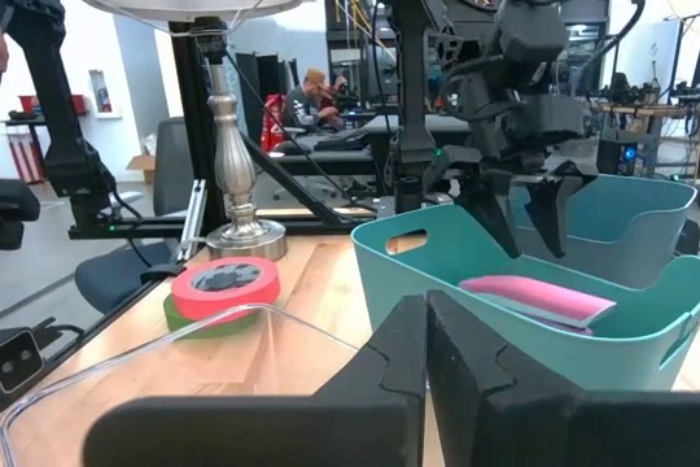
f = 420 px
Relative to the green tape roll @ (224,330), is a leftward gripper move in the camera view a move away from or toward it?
Toward
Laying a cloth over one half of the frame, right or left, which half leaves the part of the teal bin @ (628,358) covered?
Right
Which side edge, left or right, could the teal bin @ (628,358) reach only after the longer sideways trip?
Left
